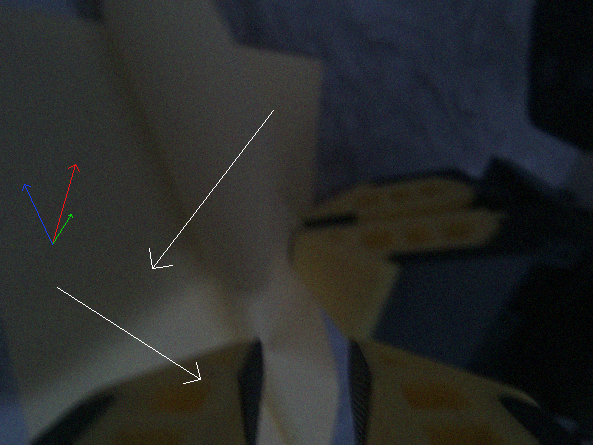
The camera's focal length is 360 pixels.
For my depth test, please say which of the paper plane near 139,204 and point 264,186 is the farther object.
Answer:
point 264,186
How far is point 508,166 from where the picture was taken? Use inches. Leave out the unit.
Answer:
6
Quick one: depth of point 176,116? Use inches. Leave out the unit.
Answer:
4
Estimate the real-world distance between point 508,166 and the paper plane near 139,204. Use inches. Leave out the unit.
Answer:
5
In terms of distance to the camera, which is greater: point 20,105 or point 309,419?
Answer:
point 309,419
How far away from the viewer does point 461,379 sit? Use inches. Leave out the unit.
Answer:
3
